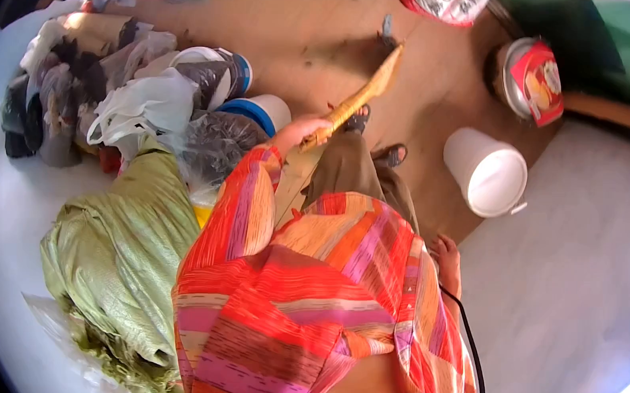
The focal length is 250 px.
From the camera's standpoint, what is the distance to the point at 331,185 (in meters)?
0.539

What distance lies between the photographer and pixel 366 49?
99.8cm

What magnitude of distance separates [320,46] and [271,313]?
119.0 centimetres

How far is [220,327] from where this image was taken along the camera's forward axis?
12.5 centimetres

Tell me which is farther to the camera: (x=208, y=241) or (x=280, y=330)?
(x=208, y=241)

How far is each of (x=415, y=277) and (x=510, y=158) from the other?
822 mm

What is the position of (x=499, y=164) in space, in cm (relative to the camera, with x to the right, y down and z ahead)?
(71.6, -12.4, 74.8)

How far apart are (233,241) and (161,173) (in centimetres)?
52.4

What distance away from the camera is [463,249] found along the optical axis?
1354 mm

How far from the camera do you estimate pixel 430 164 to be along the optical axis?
1234 millimetres

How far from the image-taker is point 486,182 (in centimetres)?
79.9

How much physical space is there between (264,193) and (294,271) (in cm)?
12.2

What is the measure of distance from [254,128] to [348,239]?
637mm

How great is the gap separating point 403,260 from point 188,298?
0.274 metres

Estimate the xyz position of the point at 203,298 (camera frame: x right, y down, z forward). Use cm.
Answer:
(-7.4, 6.7, 13.9)

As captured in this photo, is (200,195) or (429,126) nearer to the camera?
(200,195)

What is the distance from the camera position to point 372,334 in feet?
0.601

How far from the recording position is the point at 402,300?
0.780 ft

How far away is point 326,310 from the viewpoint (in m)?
0.175

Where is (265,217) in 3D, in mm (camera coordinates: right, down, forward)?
(-49, 21, 241)

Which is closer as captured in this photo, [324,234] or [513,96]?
[324,234]

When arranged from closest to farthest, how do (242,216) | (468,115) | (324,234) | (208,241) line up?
(208,241), (242,216), (324,234), (468,115)

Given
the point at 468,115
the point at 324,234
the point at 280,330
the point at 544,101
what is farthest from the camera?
the point at 468,115
